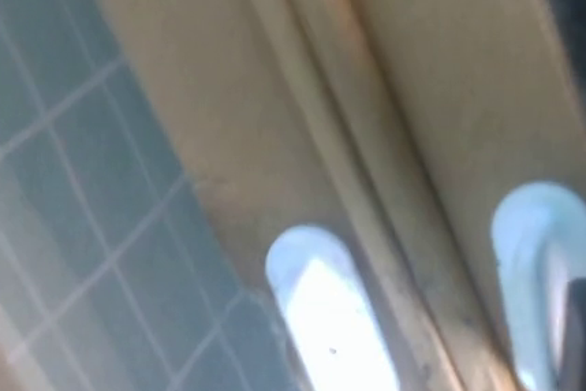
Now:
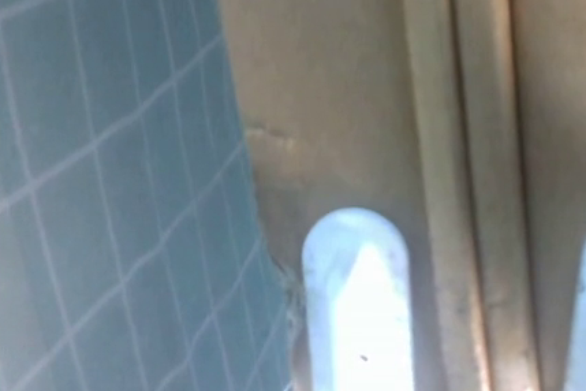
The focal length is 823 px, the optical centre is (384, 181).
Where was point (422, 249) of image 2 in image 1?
[356, 251]
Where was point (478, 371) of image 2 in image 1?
[431, 338]
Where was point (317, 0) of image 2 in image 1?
[216, 75]
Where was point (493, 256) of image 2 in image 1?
[411, 243]
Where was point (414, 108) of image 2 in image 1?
[313, 140]
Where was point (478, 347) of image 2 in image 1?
[424, 319]
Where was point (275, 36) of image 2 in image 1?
[194, 110]
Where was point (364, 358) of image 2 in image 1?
[332, 351]
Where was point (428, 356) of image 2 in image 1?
[389, 336]
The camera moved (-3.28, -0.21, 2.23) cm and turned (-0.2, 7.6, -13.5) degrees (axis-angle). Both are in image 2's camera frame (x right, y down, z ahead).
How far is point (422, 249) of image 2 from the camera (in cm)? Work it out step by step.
Same point in image 1: (356, 251)
Lens distortion: small
Without the rotation = (356, 251) rotated by (0.2, -7.6, 13.5) degrees = (231, 228)
Shift in x = 231 − 422 = -191 px
Pixels from centre = 231 − 384 = -153 px
Depth = (focal length × move right − pixels from centre × move ahead) ÷ shift = (823 × (-3.28) − (-153) × 2.23) ÷ (-191) = (-2699.44 − (-341.19)) ÷ (-191) = -2358.25 ÷ (-191) = 12.3 cm
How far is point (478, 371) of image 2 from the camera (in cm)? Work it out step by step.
Same point in image 1: (431, 338)
Lens distortion: small
Without the rotation = (431, 338) rotated by (0.2, -7.6, 13.5) degrees = (285, 330)
Shift in x = 285 − 478 = -193 px
Pixels from centre = 285 − 384 = -99 px
Depth = (focal length × move right − pixels from centre × move ahead) ÷ shift = (823 × (-3.28) − (-99) × 2.23) ÷ (-193) = (-2699.44 − (-220.77)) ÷ (-193) = -2478.67 ÷ (-193) = 12.8 cm
